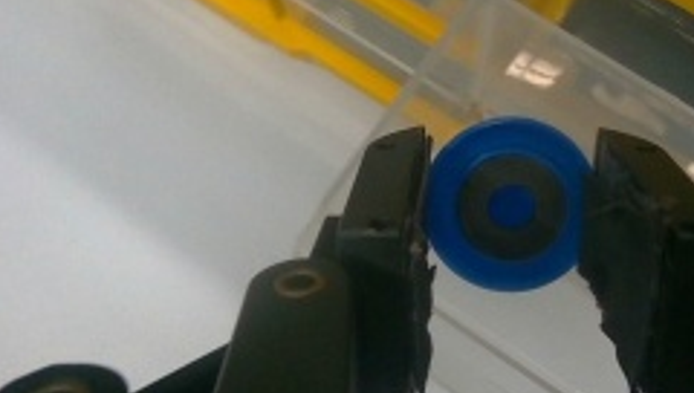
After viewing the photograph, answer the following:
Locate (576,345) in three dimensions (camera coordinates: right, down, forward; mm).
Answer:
(115, 75, 308)

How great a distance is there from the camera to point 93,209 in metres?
0.356

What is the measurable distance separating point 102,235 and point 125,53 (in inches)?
4.05

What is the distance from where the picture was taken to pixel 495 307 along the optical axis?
0.316 metres

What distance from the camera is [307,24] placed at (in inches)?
12.96

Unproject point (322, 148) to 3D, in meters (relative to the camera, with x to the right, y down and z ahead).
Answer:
(-0.012, -0.026, 0.346)

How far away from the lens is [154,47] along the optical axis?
0.371 m

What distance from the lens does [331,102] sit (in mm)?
351

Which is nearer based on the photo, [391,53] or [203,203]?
[391,53]

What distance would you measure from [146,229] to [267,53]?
115 mm

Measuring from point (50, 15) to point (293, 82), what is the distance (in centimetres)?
14.7

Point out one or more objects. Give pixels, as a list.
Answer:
- blue round disc [507,203]

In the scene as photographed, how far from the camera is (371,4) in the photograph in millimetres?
234

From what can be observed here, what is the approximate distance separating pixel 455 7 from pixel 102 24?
248 millimetres

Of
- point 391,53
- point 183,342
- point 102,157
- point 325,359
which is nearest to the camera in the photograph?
point 325,359

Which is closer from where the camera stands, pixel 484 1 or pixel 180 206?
pixel 484 1

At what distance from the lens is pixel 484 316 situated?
316mm

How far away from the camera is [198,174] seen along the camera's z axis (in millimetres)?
352
